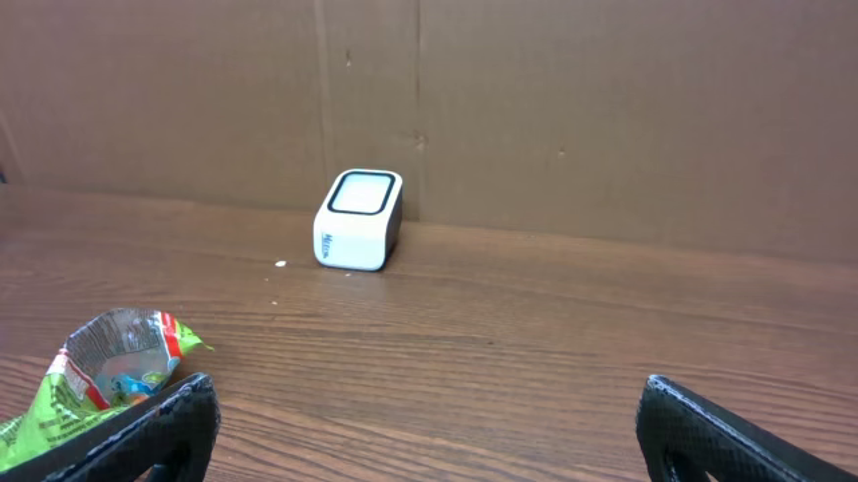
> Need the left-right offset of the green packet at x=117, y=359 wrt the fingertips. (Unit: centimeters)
Left 22.1 cm.
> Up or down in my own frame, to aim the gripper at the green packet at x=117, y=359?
Down.
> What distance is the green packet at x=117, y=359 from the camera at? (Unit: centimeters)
30.7 cm.
